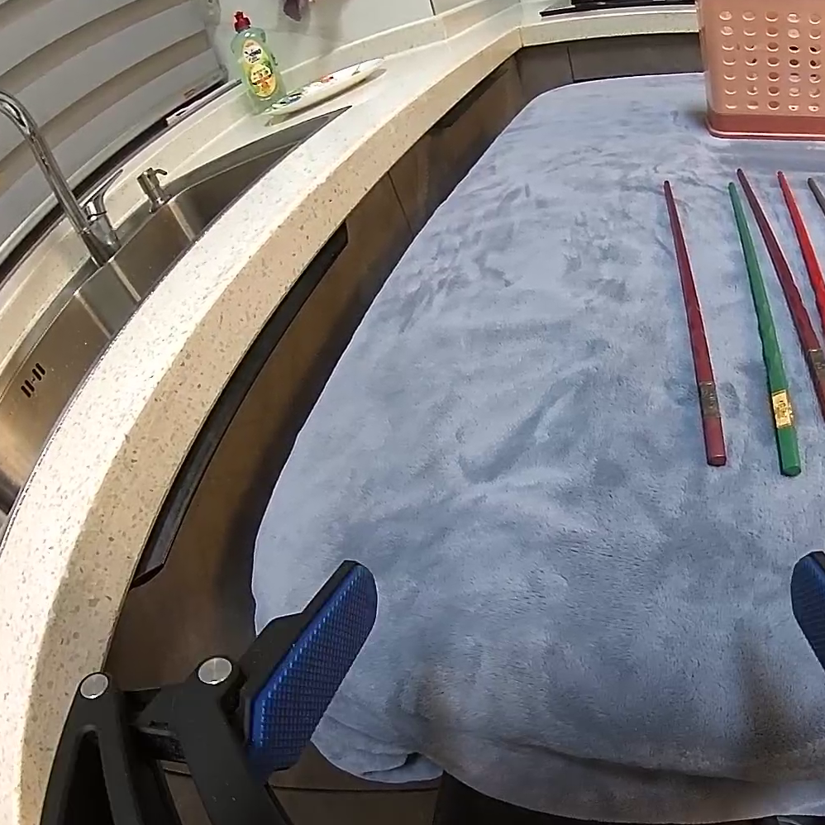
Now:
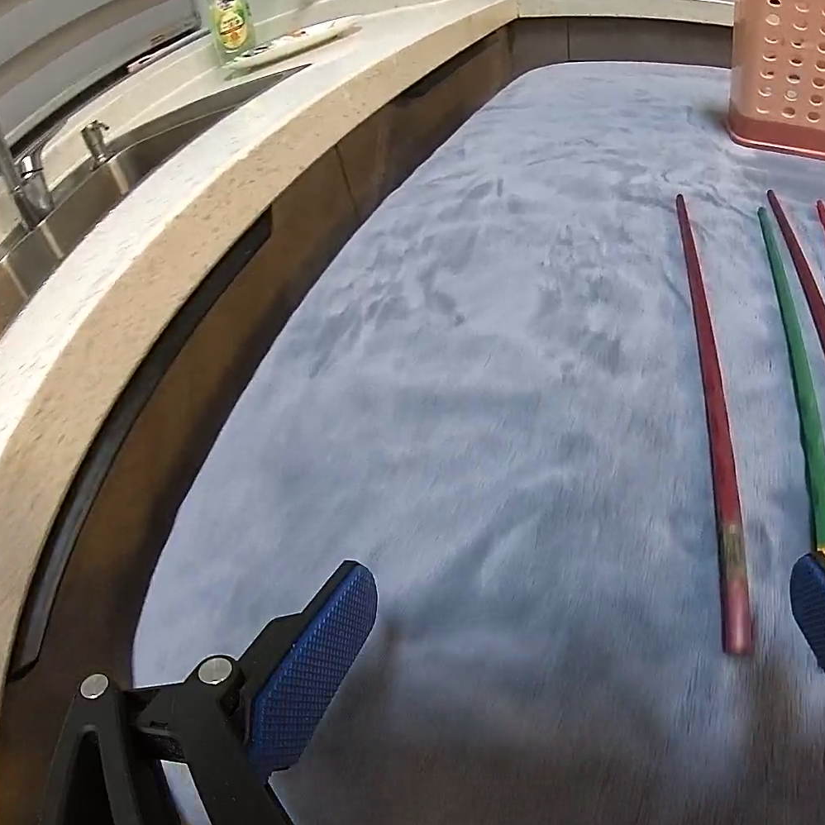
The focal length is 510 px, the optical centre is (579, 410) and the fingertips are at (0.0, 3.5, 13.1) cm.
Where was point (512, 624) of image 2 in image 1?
[559, 456]
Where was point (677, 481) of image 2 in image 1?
[668, 362]
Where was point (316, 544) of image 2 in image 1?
[413, 433]
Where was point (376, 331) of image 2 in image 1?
[446, 297]
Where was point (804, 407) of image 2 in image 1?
[760, 311]
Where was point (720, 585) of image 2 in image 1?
[702, 421]
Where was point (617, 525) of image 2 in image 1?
[627, 389]
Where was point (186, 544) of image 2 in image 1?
[305, 455]
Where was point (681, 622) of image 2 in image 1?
[676, 447]
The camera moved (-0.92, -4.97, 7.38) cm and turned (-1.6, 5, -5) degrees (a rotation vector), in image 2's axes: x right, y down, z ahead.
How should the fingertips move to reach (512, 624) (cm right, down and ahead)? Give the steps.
Same point in image 1: (559, 456)
Lens distortion: too large to triangulate
Estimated depth ≈ 13.8 cm
Right of the camera ≈ -1.9 cm
Down from the camera ≈ 6.2 cm
From the fingertips = (right, down, depth) - fingertips = (-1.9, 6.2, 13.8) - (0.0, 3.5, 13.1) = (-1.9, 2.7, 0.7) cm
Between the fingers? no
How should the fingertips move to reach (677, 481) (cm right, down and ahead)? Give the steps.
Same point in image 1: (668, 362)
Lens distortion: small
Without the rotation = (668, 362) rotated by (1.6, -5, 5) degrees = (627, 354)
Shift in y = 354 - 481 = -127 px
Pixels from centre = 354 - 410 = -56 px
Depth = (focal length × move down - pixels from centre × move ahead) / shift = (510 × (-4.97) - (-56) × 7.38) / (-127) = (-2534.7 - (-413.28)) / (-127) = -2121.42 / (-127) = 16.7 cm
Right of the camera = (x - centre x) × depth / focal length = (677 - 579) × 16.7 / 510 = 3.2 cm
Down from the camera = (y - centre y) × depth / focal length = (481 - 410) × 16.7 / 510 = 2.3 cm
From the fingertips = (right, down, depth) - fingertips = (3.2, 2.3, 16.7) - (0.0, 3.5, 13.1) = (3.2, -1.2, 3.6) cm
Between the fingers? no
